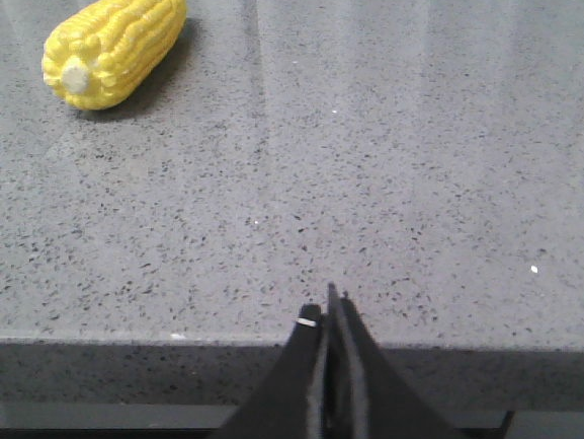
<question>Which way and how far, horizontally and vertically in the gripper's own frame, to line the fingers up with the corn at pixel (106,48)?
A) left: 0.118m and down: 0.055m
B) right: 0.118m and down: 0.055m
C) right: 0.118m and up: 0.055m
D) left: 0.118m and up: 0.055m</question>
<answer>D</answer>
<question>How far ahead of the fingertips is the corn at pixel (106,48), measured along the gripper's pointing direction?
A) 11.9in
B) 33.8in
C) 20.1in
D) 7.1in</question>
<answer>D</answer>
